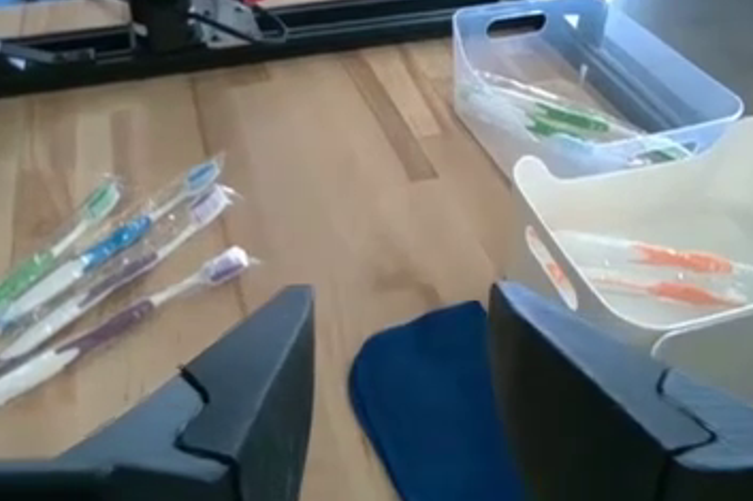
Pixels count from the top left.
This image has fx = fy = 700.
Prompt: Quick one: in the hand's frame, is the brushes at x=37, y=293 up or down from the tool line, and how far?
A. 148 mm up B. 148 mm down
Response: B

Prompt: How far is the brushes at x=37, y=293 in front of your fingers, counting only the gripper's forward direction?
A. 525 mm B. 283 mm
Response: B

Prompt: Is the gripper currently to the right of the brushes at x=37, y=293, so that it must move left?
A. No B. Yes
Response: B

